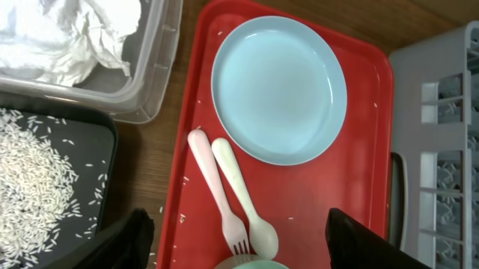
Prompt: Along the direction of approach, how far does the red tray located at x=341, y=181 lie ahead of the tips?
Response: 20.1 centimetres forward.

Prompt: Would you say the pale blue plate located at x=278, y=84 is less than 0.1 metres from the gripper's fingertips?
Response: no

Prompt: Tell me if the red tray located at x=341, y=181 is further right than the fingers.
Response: yes

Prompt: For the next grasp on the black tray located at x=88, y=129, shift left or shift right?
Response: left

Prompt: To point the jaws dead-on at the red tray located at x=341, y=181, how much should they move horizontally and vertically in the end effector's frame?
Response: 14.1 centimetres right, 13.3 centimetres down.

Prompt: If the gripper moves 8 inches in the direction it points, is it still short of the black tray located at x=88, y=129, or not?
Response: no

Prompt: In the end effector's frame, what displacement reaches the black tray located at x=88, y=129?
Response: 15.3 centimetres left, 3.1 centimetres down, 15.2 centimetres forward.

